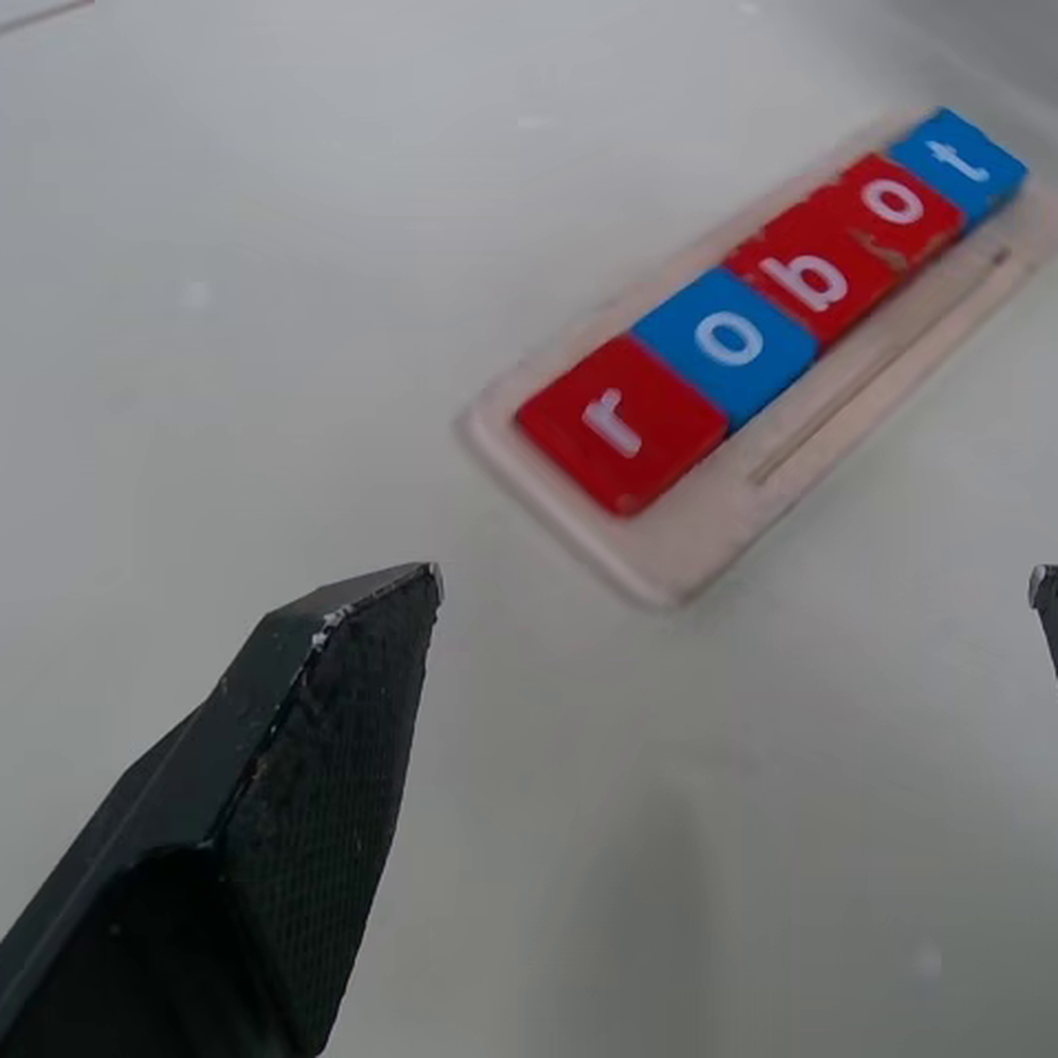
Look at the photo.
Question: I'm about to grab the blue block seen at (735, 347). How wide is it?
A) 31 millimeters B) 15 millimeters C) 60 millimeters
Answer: A

